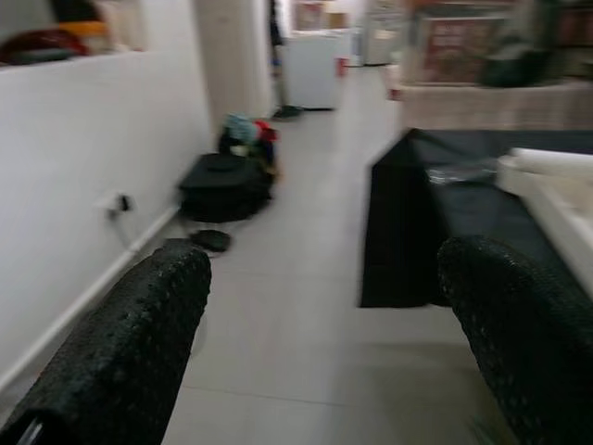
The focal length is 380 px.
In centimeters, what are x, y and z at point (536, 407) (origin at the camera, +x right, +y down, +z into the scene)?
(4.3, 3.4, 6.7)

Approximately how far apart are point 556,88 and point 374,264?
0.705m

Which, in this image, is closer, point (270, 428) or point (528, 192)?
point (528, 192)

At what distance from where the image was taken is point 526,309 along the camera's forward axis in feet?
0.229

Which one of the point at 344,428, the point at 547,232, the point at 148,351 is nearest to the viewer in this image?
the point at 148,351

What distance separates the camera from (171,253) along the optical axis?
0.087 meters

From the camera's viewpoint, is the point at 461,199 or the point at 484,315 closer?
the point at 484,315

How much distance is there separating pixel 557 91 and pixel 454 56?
0.281 metres

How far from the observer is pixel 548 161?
0.385 metres

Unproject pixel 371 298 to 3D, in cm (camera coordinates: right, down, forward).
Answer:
(17.5, 19.5, 90.9)

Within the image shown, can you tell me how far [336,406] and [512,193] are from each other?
70.2 centimetres

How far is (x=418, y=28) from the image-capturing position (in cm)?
102.7

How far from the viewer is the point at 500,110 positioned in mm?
1044

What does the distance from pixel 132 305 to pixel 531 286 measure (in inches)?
2.92

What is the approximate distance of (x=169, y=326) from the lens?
0.075 m

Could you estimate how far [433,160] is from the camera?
545 mm

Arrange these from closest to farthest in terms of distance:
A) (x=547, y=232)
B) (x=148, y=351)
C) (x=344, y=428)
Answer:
(x=148, y=351)
(x=547, y=232)
(x=344, y=428)

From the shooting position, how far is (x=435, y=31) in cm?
101.7

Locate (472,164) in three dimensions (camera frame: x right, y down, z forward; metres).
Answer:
(0.242, -0.075, 0.524)

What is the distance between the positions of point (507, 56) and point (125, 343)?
119.8 cm

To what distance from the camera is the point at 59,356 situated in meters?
0.059

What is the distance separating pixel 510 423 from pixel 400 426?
0.921 m

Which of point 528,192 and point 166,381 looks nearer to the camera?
point 166,381
